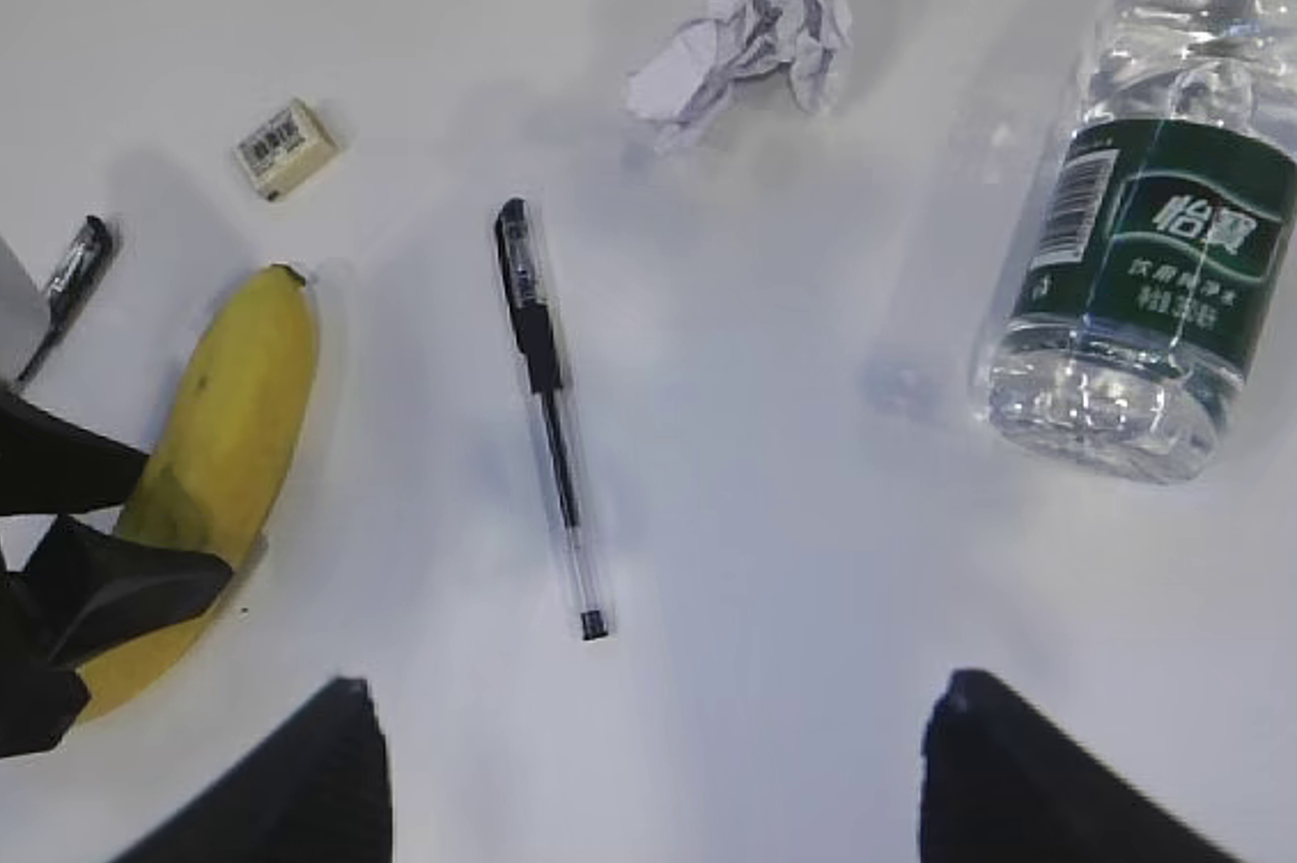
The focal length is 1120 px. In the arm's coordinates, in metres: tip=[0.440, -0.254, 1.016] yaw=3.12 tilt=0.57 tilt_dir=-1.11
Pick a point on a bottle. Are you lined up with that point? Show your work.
Bottle: pixel (1116, 375)
Spot straight below the gripper: (849, 604)
Error right in the picture ≈ 0.071 m
Error up in the picture ≈ 0.060 m
Picture right, in the arm's axes = (cos(yaw), sin(yaw)) = (cos(3.12), sin(3.12)) = (-1.000, 0.022)
Picture up, in the arm's axes = (-sin(yaw), cos(yaw)) = (-0.022, -1.000)
Move = error right · picture right + error up · picture up = 0.071 · (-1.000, 0.022) + 0.060 · (-0.022, -1.000) = (-0.072, -0.058) m
Target = tip + move = (0.440, -0.254) + (-0.072, -0.058) = (0.368, -0.312) m
Distance to move = √((-0.072)² + (-0.058)²) = 0.092 m
Lined up (within 0.02 m)? 0.092 ≥ 0.02, so no
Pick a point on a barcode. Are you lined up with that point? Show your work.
Barcode: pixel (1084, 180)
Spot straight below the gripper: (849, 604)
Error right in the picture ≈ 0.066 m
Error up in the picture ≈ 0.113 m
Picture right, in the arm's axes = (cos(yaw), sin(yaw)) = (cos(3.12), sin(3.12)) = (-1.000, 0.022)
Picture up, in the arm's axes = (-sin(yaw), cos(yaw)) = (-0.022, -1.000)
Move = error right · picture right + error up · picture up = 0.066 · (-1.000, 0.022) + 0.113 · (-0.022, -1.000) = (-0.068, -0.112) m
Target = tip + move = (0.440, -0.254) + (-0.068, -0.112) = (0.372, -0.366) m
Distance to move = √((-0.068)² + (-0.112)²) = 0.131 m
Lined up (within 0.02 m)? 0.131 ≥ 0.02, so no
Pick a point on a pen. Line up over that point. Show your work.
Pen: pixel (529, 308)
Spot straight below the gripper: (849, 604)
Error right in the picture ≈ -0.104 m
Error up in the picture ≈ 0.098 m
Picture right, in the arm's axes = (cos(yaw), sin(yaw)) = (cos(3.12), sin(3.12)) = (-1.000, 0.022)
Picture up, in the arm's axes = (-sin(yaw), cos(yaw)) = (-0.022, -1.000)
Move = error right · picture right + error up · picture up = -0.104 · (-1.000, 0.022) + 0.098 · (-0.022, -1.000) = (0.102, -0.100) m
Target = tip + move = (0.440, -0.254) + (0.102, -0.100) = (0.542, -0.354) m
Distance to move = √(0.102² + (-0.100)²) = 0.143 m
Lined up before the move (within 0.02 m)? 0.143 ≥ 0.02, so no
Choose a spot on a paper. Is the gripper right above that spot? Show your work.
Paper: pixel (774, 14)
Spot straight below the gripper: (849, 604)
Error right in the picture ≈ -0.017 m
Error up in the picture ≈ 0.175 m
Picture right, in the arm's axes = (cos(yaw), sin(yaw)) = (cos(3.12), sin(3.12)) = (-1.000, 0.022)
Picture up, in the arm's axes = (-sin(yaw), cos(yaw)) = (-0.022, -1.000)
Move = error right · picture right + error up · picture up = -0.017 · (-1.000, 0.022) + 0.175 · (-0.022, -1.000) = (0.013, -0.175) m
Target = tip + move = (0.440, -0.254) + (0.013, -0.175) = (0.453, -0.429) m
Distance to move = √(0.013² + (-0.175)²) = 0.175 m
Lined up (within 0.02 m)? 0.175 ≥ 0.02, so no
